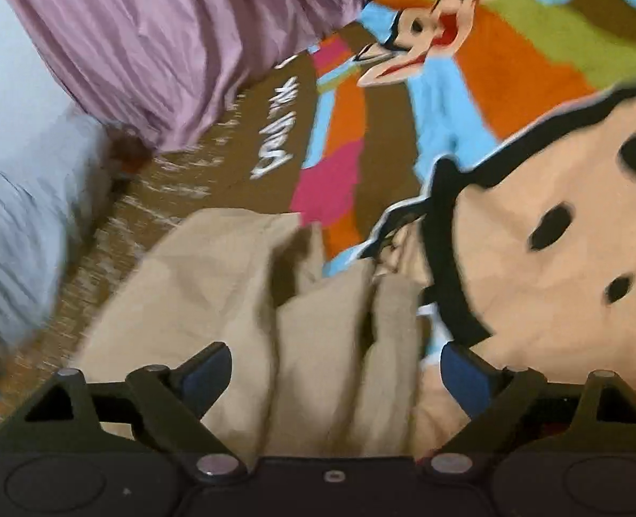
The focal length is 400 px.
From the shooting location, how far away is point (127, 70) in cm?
113.9

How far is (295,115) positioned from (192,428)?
0.673 metres

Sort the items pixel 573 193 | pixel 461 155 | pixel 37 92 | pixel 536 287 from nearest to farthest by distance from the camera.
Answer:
pixel 536 287 → pixel 573 193 → pixel 461 155 → pixel 37 92

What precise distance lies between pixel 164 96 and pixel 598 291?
53.37 inches

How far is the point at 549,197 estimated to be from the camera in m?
0.209

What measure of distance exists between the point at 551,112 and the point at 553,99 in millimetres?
17

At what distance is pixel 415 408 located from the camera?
137mm

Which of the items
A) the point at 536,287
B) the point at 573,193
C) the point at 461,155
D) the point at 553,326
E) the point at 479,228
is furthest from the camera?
the point at 461,155

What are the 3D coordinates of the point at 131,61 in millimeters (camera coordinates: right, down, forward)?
(-638, -661, 1125)

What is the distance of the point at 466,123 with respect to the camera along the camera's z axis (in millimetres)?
327

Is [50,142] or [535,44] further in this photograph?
[50,142]

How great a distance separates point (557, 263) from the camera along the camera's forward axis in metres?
0.151

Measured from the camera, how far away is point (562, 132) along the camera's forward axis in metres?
0.227

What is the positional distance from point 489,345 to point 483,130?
0.717 feet

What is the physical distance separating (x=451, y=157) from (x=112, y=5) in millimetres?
1304

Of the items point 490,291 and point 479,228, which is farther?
point 479,228

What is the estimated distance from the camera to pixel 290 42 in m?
1.155

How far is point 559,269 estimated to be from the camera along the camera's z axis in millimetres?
148

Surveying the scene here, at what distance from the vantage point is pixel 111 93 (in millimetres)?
1214

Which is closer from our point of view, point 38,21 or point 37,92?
point 38,21

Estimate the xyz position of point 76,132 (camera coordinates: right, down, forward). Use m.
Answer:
(-0.775, -0.396, 1.056)

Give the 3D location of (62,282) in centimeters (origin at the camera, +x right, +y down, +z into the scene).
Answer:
(-64.4, 6.1, 85.6)

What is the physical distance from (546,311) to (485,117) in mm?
235
